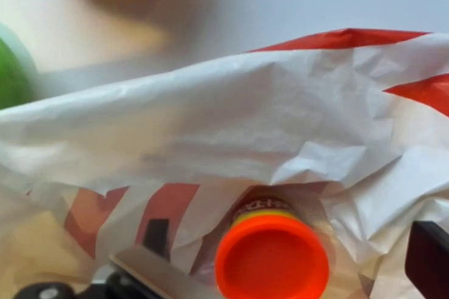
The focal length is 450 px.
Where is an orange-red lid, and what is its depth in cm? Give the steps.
Position in the image: (270, 258)
Edges: (223, 237), (322, 293)
Span in pixels = sqrt((322 - 223)^2 + (293 - 237)^2) = 114 px
Real span: about 4.9 cm
Depth = focal length * real span / span in pixels = 450 * 4.9 / 114 = 19.3 cm
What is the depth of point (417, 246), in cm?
15.6
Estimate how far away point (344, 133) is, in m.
0.201
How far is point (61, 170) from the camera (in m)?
0.167
